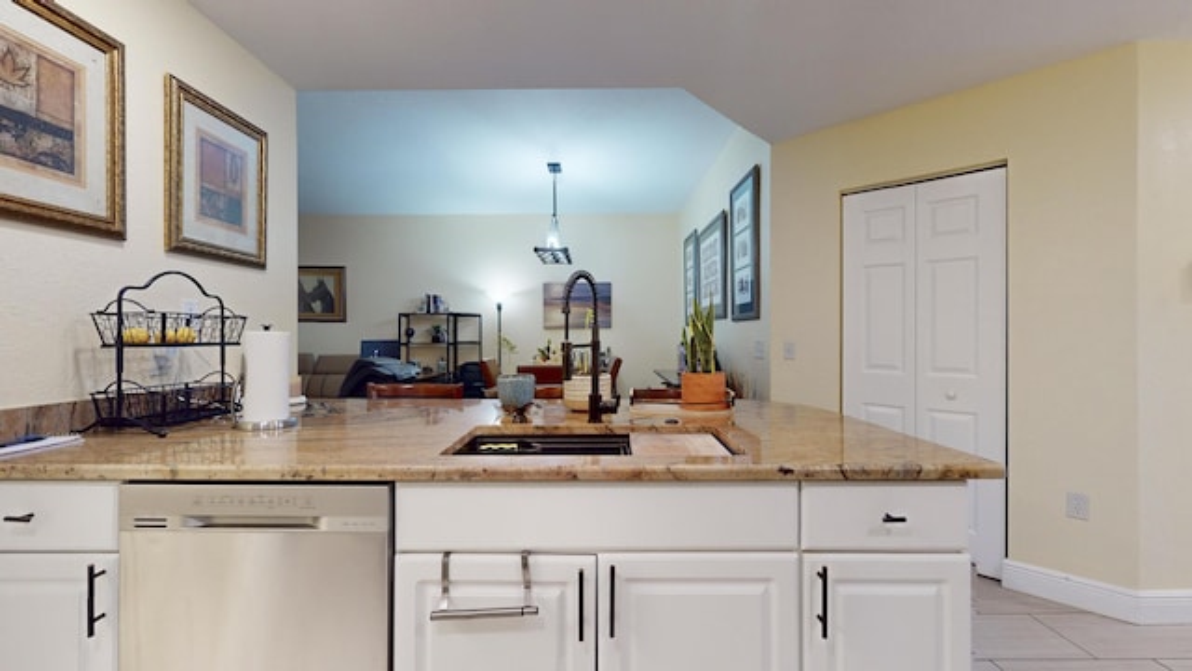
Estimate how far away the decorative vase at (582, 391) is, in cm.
189.7
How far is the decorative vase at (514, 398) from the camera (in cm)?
183.6
